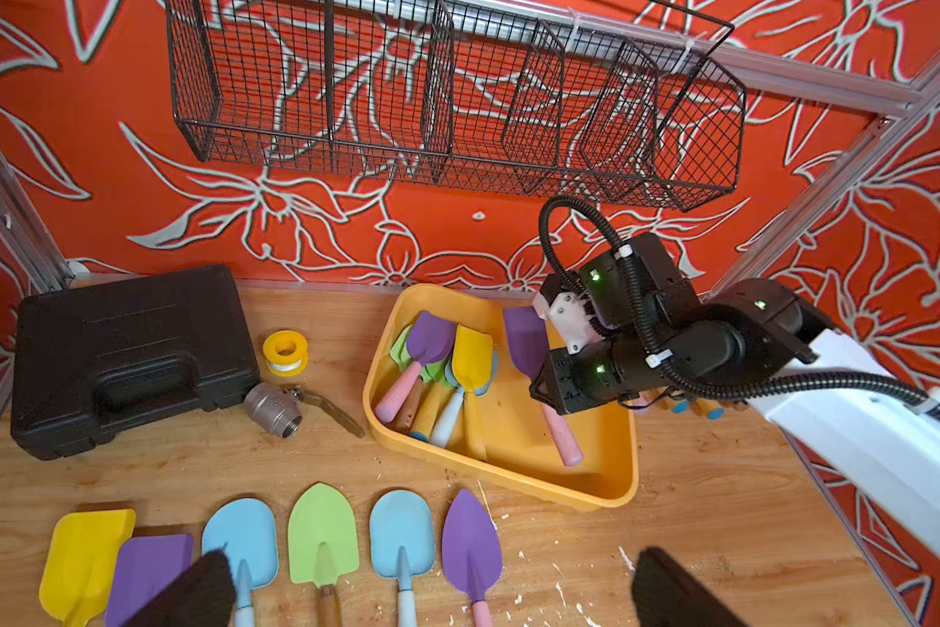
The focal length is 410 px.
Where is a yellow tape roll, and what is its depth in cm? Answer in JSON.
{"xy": [287, 350], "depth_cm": 58.3}
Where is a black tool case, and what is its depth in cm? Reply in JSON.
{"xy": [137, 350], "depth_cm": 47.1}
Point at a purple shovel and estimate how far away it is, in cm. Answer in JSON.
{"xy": [433, 332], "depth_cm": 62.5}
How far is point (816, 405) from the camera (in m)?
0.269
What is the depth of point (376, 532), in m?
0.467
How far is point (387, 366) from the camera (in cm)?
59.1
